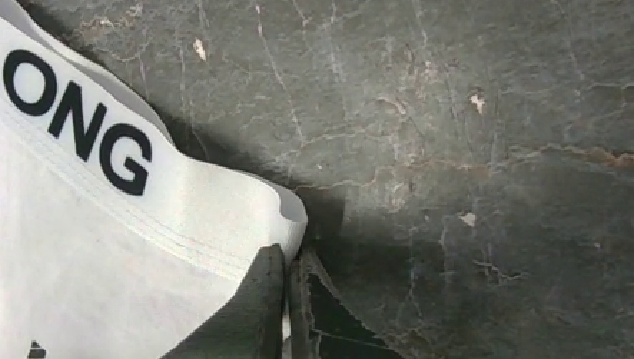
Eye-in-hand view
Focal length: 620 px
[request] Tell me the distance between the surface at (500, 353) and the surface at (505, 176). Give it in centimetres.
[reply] Close to 3.8 cm.
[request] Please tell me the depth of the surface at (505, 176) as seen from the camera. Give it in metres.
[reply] Estimated at 0.126 m.
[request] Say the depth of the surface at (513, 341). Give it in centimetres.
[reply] Roughly 13.0 cm from the viewpoint.
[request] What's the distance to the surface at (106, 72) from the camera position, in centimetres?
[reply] 17.6 cm.
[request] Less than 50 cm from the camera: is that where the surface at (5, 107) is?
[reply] yes
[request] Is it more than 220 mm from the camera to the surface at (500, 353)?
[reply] no
